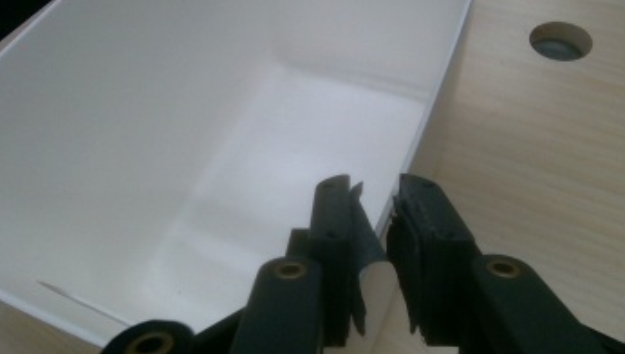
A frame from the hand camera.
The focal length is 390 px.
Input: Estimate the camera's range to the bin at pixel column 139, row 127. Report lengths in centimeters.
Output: 26.1 cm
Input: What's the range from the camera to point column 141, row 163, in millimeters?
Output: 268 mm
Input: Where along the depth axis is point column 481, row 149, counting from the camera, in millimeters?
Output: 279 mm
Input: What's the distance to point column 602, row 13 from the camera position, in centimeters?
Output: 32.6 cm
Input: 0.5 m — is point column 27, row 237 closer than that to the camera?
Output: Yes
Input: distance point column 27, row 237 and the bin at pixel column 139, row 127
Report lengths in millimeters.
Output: 87 mm
